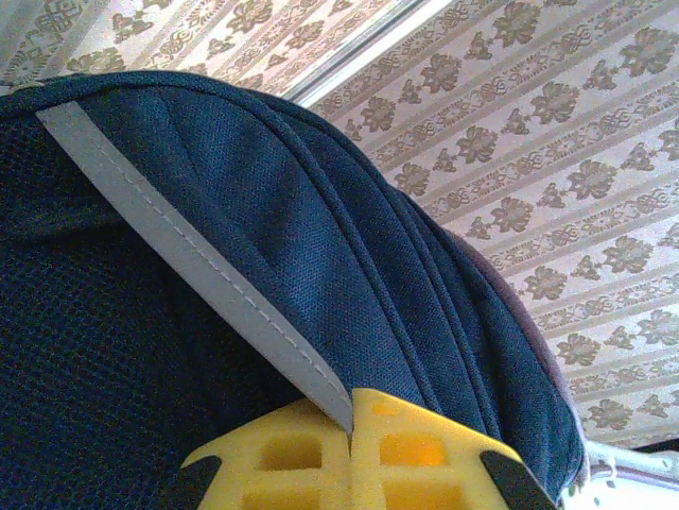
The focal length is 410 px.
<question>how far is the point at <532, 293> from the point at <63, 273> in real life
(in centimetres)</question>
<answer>80.1</answer>
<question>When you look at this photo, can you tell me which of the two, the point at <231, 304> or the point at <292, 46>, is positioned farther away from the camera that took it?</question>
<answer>point at <292, 46></answer>
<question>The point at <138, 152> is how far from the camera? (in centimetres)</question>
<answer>8.5</answer>
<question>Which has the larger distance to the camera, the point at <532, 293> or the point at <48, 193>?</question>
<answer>point at <532, 293></answer>
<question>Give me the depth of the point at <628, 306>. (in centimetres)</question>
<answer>71.0</answer>
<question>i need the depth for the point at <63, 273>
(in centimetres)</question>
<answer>8.3</answer>
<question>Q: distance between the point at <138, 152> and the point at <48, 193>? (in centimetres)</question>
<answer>2.1</answer>
